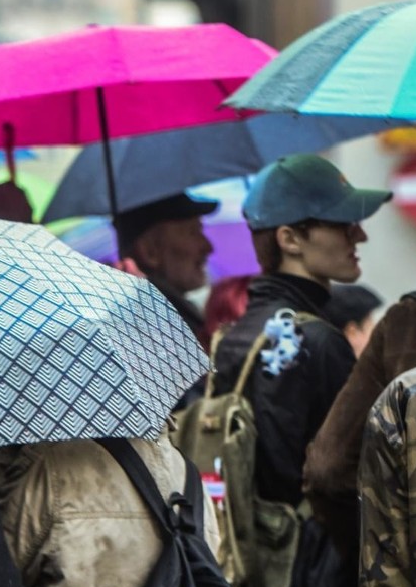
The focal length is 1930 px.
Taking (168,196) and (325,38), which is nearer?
(325,38)

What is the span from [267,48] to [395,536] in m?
2.58

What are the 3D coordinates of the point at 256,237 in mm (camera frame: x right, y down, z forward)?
(127, -147, 5049)

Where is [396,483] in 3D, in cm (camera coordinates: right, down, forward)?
(35, 35, 356)

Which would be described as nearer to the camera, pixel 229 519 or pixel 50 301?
pixel 50 301

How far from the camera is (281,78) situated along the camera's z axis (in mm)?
4439

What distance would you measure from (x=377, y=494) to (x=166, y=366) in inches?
18.1

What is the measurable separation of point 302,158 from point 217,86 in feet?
5.18

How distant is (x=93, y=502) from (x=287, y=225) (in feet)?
5.45

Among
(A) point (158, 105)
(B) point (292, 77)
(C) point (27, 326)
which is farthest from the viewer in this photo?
(A) point (158, 105)

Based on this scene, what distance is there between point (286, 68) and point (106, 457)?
1319mm

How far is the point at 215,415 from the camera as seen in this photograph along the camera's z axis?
190 inches

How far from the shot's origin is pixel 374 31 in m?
4.42

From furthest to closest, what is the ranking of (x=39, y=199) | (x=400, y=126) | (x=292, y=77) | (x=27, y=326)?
(x=39, y=199)
(x=400, y=126)
(x=292, y=77)
(x=27, y=326)

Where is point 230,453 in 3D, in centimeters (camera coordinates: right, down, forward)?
(6, 39, 471)

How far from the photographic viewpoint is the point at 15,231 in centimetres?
372

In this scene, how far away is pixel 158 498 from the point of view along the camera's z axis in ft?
11.5

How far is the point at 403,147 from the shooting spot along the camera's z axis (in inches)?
768

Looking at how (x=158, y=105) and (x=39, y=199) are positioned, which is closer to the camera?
(x=158, y=105)

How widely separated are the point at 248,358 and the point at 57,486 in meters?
1.39

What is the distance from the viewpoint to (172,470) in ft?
12.0

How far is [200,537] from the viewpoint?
3.65 meters

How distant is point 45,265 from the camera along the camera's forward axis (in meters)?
3.57
